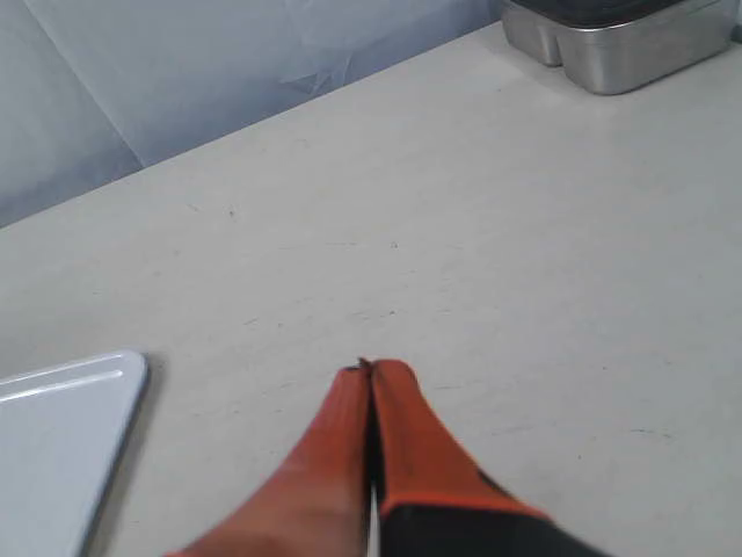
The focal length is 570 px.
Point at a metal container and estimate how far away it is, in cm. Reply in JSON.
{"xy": [615, 40], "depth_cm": 42.8}
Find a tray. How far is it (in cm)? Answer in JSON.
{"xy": [70, 406], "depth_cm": 39.1}
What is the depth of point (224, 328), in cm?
40.1
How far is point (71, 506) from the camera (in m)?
0.327
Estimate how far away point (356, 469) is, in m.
0.079
